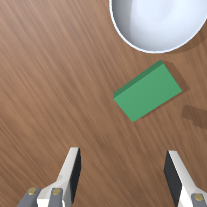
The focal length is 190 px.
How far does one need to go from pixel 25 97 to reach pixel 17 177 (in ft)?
0.728

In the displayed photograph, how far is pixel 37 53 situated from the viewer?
33.6 cm

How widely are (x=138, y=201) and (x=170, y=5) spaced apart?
0.441 meters

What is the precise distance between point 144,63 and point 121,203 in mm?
357

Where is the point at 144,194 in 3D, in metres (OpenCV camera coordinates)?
(0.100, 0.223, 0.462)

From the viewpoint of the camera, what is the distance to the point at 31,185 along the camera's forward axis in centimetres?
47.7

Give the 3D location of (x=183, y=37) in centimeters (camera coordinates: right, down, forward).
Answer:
(11.6, -9.6, 27.4)

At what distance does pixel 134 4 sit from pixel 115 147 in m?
0.276

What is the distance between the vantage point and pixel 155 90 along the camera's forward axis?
316 mm

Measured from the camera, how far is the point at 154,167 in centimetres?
42.4

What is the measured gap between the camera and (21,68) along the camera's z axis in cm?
35.0

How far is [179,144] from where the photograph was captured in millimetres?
394

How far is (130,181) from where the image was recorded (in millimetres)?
448

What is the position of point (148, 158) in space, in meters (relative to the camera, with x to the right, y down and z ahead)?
(0.099, 0.121, 0.415)

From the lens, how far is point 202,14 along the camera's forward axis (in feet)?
0.844

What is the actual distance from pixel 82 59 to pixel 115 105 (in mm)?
107

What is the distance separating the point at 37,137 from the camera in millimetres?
414

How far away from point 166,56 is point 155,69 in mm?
41
